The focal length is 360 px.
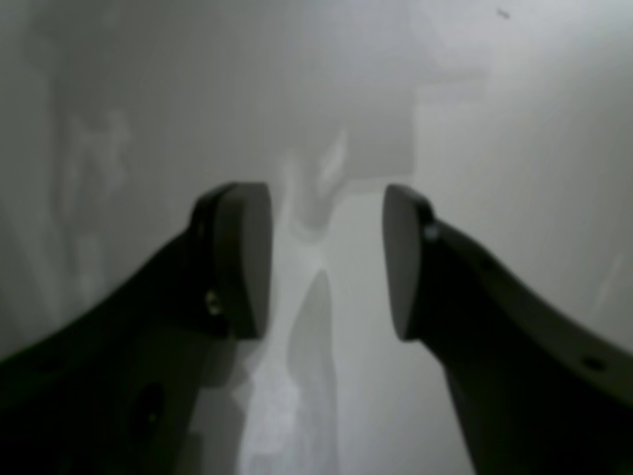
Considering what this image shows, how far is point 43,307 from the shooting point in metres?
0.140

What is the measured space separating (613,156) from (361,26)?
0.448 feet

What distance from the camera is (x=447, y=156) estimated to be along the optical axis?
15.7 cm

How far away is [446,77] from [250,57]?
3.23 inches

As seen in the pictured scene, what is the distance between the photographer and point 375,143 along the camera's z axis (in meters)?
0.152

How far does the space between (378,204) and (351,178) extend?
16 millimetres

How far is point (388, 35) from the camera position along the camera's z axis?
14.7cm

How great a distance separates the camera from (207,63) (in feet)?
0.456

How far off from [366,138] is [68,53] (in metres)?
0.115

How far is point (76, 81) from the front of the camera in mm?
133

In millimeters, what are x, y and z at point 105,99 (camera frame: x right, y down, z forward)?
(-78, -51, 135)

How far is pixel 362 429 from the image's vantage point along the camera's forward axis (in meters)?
0.170

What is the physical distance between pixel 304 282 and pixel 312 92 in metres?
0.078

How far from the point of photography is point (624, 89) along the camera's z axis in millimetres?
166

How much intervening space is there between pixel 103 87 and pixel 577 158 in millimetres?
206

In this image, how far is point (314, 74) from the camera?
5.71 inches

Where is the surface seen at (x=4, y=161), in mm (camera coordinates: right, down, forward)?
(-113, -27, 133)

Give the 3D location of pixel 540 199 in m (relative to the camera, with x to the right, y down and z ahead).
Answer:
(0.106, -0.018, 0.167)
